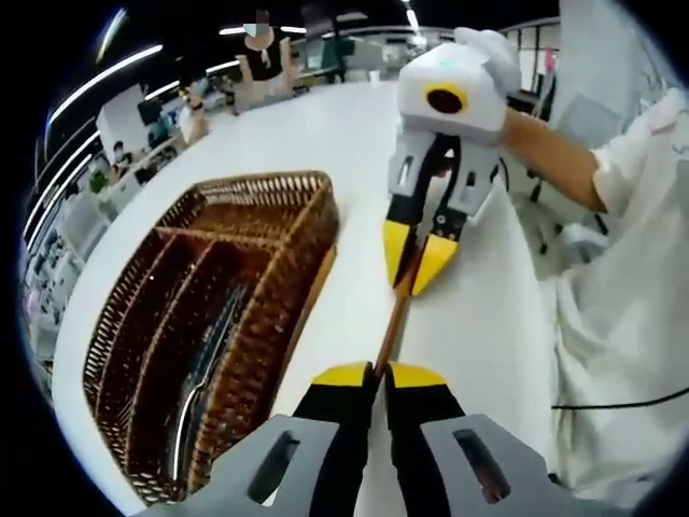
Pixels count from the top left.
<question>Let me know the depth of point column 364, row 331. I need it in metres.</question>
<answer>About 0.165 m from the camera.</answer>
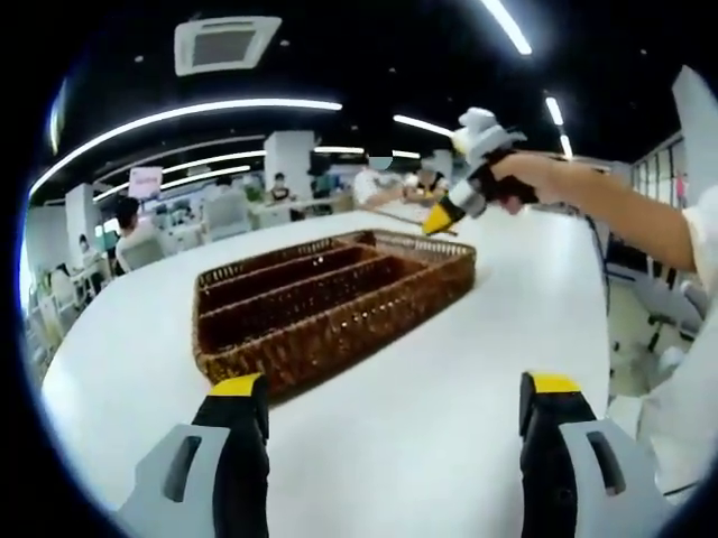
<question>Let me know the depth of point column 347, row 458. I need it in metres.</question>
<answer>About 0.099 m from the camera.</answer>
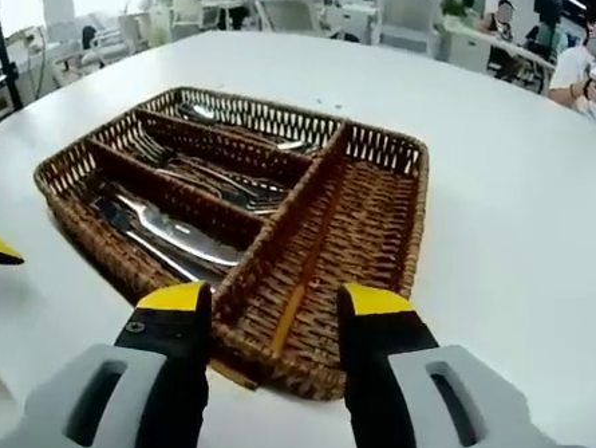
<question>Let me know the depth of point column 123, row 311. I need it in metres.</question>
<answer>About 0.174 m from the camera.</answer>
